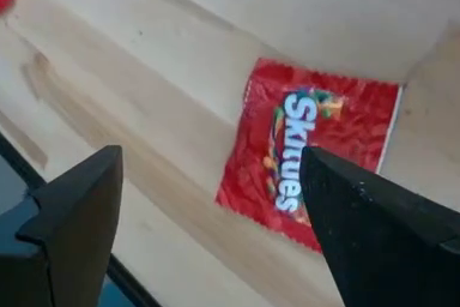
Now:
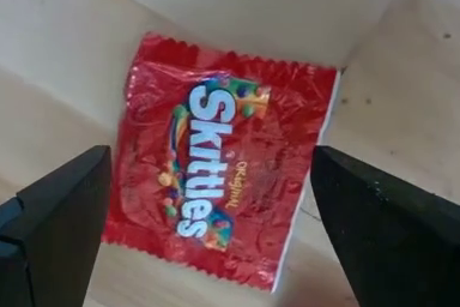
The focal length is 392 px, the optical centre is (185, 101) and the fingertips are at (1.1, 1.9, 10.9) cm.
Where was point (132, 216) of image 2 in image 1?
[245, 190]
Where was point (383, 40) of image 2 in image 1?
[439, 62]
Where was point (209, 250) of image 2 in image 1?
[299, 223]
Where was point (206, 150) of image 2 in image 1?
[296, 141]
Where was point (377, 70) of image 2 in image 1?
[435, 85]
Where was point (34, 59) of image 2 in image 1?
[188, 75]
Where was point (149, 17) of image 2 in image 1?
[261, 48]
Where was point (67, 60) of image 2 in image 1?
[208, 76]
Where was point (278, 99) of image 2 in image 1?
[350, 106]
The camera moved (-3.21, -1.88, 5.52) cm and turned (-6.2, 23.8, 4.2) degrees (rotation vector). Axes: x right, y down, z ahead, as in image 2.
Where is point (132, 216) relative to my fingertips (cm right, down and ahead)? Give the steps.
In image 1: (245, 190)
Lens distortion: small
Corrected for the turn = (245, 190) rotated by (6.2, -23.8, -4.2) degrees = (85, 149)
Parallax in y = 149 - 216 = -67 px
Pixels from centre = 149 - 101 = 48 px
Depth = (focal length × move down - pixels from centre × move ahead) / parallax = (392 × (-1.88) - 48 × 5.52) / (-67) = (-736.96 - 264.96) / (-67) = -1001.92 / (-67) = 15.0 cm
Right of the camera = (x - centre x) × depth / focal length = (132 - 185) × 15.0 / 392 = -2.0 cm
Down from the camera = (y - centre y) × depth / focal length = (216 - 101) × 15.0 / 392 = 4.4 cm
From the fingertips = (right, down, depth) - fingertips = (-2.0, 4.4, 15.0) - (1.1, 1.9, 10.9) = (-3.1, 2.5, 4.1) cm
Between the fingers? no
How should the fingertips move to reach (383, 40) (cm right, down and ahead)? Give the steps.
In image 1: (439, 62)
Lens distortion: small
Corrected for the turn = (439, 62) rotated by (6.2, -23.8, -4.2) degrees = (246, 17)
Parallax in x = 246 - 383 = -137 px
Pixels from centre = 246 - 185 = 61 px
Depth = (focal length × move right - pixels from centre × move ahead) / parallax = (392 × (-3.21) - 61 × 5.52) / (-137) = (-1258.32 - 336.72) / (-137) = -1595.04 / (-137) = 11.6 cm
Right of the camera = (x - centre x) × depth / focal length = (383 - 185) × 11.6 / 392 = 5.9 cm
Down from the camera = (y - centre y) × depth / focal length = (40 - 101) × 11.6 / 392 = -1.8 cm
From the fingertips = (right, down, depth) - fingertips = (5.9, -1.8, 11.6) - (1.1, 1.9, 10.9) = (4.8, -3.7, 0.7) cm
Between the fingers? no
